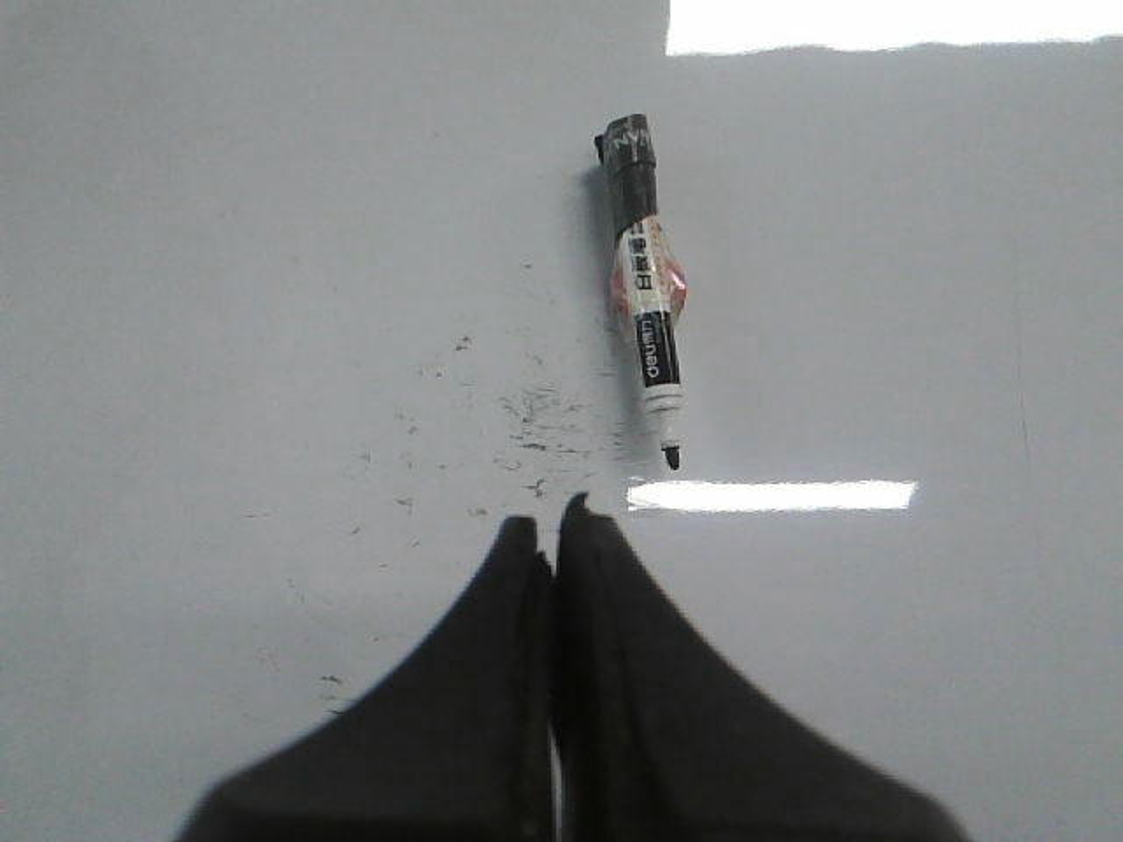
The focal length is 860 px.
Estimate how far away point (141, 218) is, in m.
0.356
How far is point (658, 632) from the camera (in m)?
0.089
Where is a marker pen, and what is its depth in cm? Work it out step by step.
Pixel: (650, 285)
Edge pixels: (613, 300), (685, 285)
Apparent span = sqrt((685 - 613)**2 + (300 - 285)**2) = 74 px
True span ~ 2.9 cm
Depth = focal length * true span / apparent span = 860 * 2.9 / 74 = 33.7 cm
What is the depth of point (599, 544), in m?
0.111
